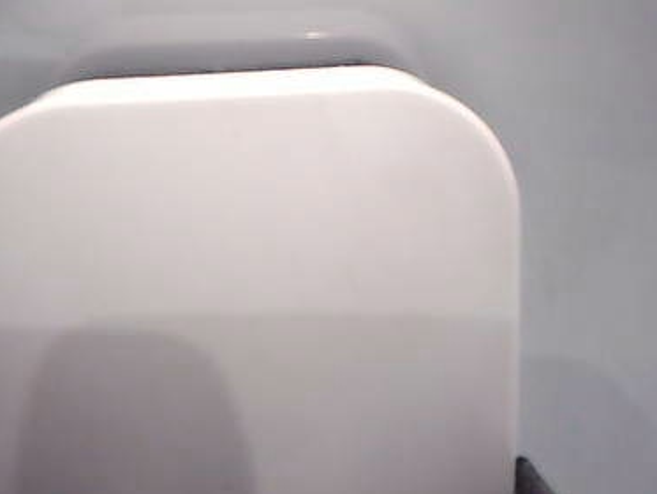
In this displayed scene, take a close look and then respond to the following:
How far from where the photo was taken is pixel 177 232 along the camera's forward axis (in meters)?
0.08

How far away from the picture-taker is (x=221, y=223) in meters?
0.08

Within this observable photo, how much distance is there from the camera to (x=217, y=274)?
3.07 inches

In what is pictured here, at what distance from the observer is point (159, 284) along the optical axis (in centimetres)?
7.8
